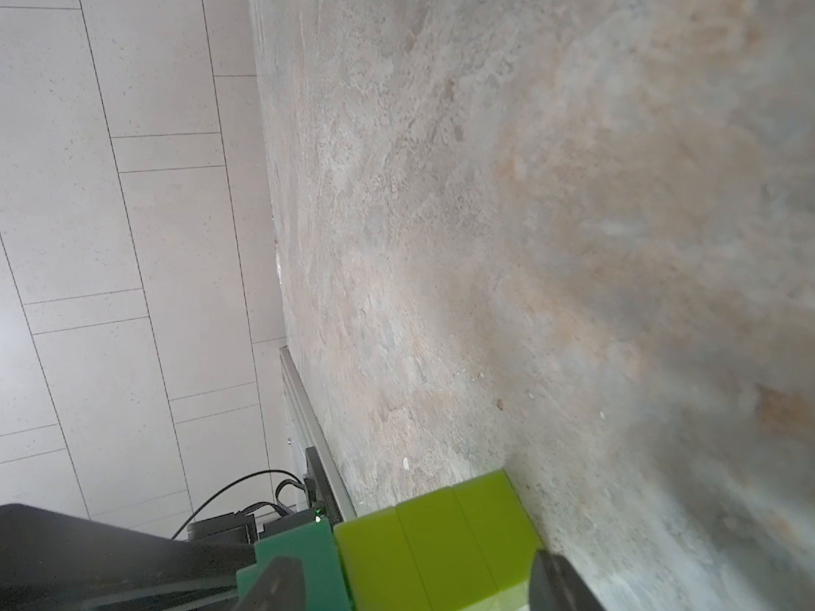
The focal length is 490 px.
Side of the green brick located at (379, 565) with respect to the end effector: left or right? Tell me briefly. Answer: The green brick located at (379, 565)? left.
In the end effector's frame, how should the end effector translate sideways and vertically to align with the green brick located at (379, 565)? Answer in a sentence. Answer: The alignment correction needed for the green brick located at (379, 565) in the tool frame is 0.4 in to the left and 1.5 in down.
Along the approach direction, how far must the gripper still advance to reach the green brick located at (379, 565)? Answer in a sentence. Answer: The green brick located at (379, 565) is 1.2 in ahead.
